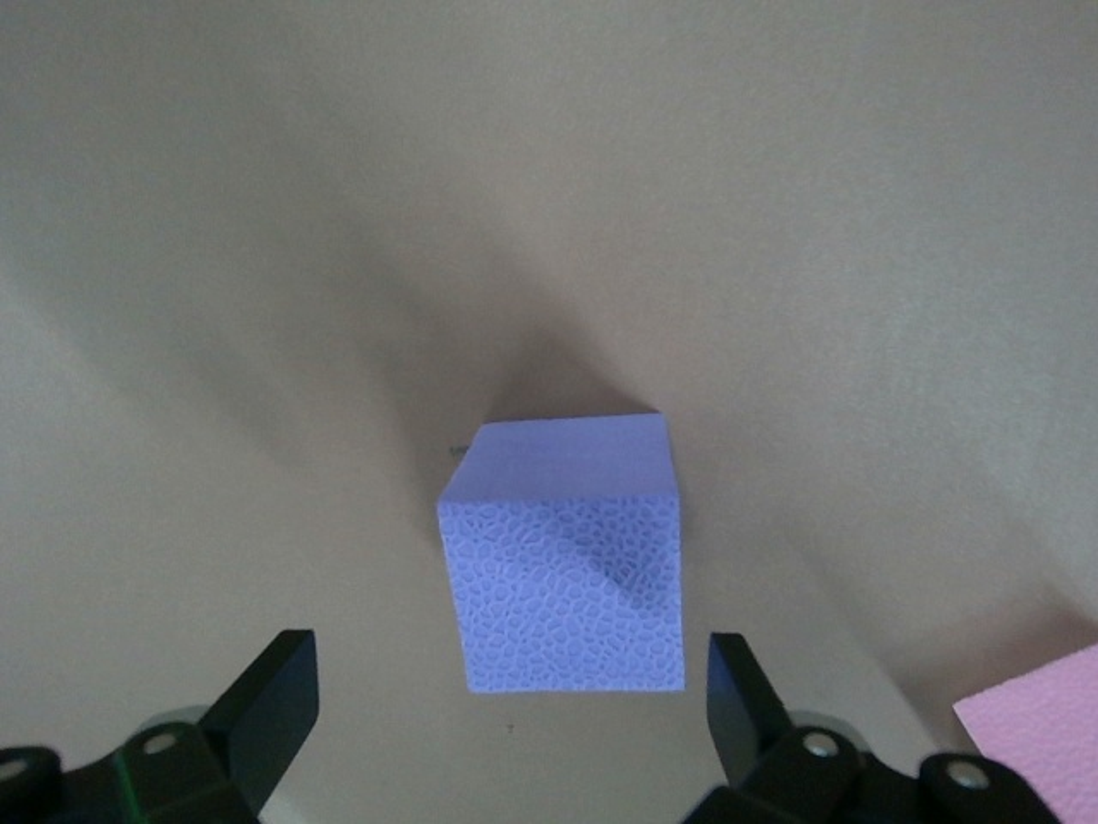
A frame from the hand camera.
Prompt: If the purple block near (558, 510)'s image x-coordinate (increasing rightward) were mistakenly reported using the pink block near (1035, 721)'s, would the value be too large or too small?
Response: too large

Prompt: Put a dot at the midpoint of the purple block near (558, 510) and the pink block near (1035, 721): is the purple block near (558, 510) to the dot's right or left?
Response: left

Prompt: With y measured downward from the top of the image, whose center has the higher y number, the purple block near (558, 510) or the pink block near (1035, 721)?
Response: the pink block

